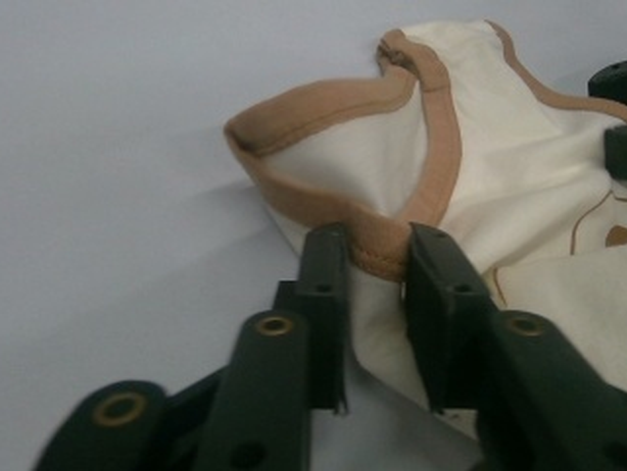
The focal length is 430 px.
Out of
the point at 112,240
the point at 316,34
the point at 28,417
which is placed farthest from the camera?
the point at 316,34

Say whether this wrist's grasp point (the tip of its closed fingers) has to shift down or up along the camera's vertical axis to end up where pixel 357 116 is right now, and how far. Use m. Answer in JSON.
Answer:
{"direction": "up", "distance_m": 0.043}

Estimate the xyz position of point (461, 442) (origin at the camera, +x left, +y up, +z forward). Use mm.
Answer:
(-31, -43, 86)

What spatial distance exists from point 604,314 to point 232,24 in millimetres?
155

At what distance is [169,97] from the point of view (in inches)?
5.27

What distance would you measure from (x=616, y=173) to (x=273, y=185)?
0.14 m

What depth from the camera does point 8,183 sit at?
0.359 ft

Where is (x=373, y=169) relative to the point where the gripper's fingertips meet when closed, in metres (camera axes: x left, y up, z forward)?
(-0.002, 0.026, 0.005)

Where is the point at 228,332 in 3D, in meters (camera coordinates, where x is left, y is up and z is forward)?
(0.020, -0.023, 0.102)

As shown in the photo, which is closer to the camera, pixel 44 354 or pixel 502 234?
pixel 44 354

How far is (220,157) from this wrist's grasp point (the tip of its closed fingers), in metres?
0.05

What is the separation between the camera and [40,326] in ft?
0.31

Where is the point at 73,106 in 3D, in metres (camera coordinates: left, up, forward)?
(0.069, 0.037, 0.126)

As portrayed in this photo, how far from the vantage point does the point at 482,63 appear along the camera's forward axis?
0.17 meters

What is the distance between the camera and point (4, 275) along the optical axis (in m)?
0.10

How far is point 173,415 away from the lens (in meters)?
0.06

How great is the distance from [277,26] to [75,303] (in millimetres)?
123

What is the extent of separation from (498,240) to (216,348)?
8.2cm

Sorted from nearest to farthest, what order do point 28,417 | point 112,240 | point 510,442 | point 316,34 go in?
point 510,442
point 28,417
point 112,240
point 316,34

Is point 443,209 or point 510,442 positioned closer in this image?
point 510,442

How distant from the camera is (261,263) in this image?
0.11 meters

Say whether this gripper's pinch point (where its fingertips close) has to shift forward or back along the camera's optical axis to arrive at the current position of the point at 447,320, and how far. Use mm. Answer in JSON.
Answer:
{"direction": "back", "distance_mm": 40}

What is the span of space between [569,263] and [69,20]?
17.7 centimetres

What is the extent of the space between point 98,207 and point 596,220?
6.21 inches

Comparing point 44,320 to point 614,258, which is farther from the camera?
point 614,258

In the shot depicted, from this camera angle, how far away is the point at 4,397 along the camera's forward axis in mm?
86

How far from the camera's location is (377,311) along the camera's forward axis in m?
0.10
